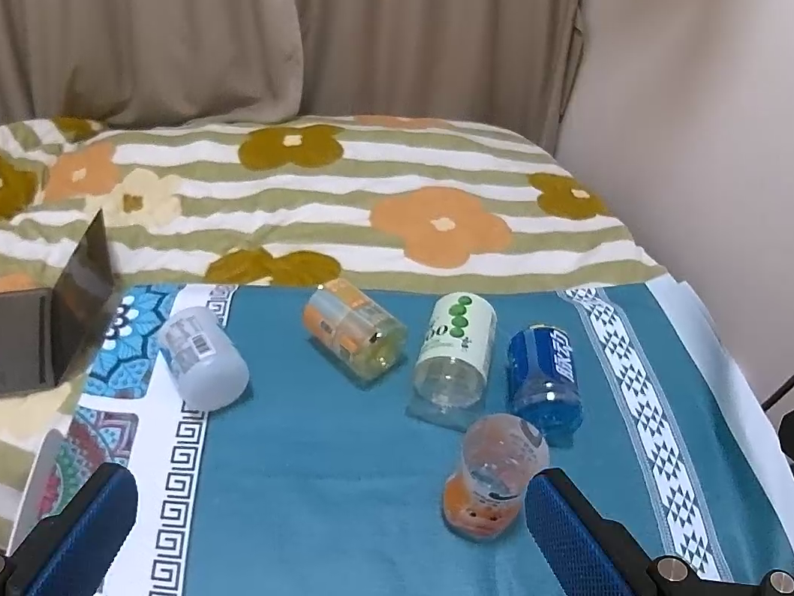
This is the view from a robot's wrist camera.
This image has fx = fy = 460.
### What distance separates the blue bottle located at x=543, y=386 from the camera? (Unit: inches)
The distance from the camera to the blue bottle located at x=543, y=386 comes out to 13.4 in.

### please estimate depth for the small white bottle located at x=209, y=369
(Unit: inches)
From the lens, the small white bottle located at x=209, y=369 is about 13.8 in away.

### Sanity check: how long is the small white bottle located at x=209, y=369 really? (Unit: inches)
The actual length of the small white bottle located at x=209, y=369 is close to 3.5 in.

